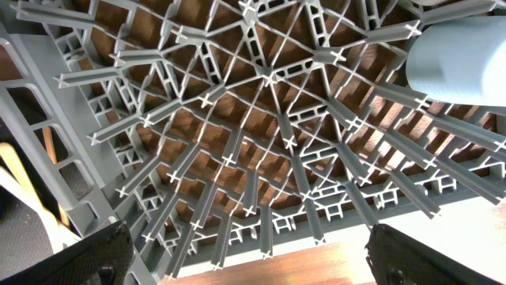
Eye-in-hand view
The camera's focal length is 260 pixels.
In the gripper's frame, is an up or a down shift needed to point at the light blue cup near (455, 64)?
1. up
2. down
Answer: 1
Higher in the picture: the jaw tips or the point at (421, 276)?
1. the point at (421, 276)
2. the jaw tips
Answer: 2
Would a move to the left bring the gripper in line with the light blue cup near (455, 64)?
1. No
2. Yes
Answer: 1
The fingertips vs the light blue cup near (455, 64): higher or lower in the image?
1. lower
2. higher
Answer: 1
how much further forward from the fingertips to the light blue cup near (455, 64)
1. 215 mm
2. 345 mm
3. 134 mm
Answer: 3
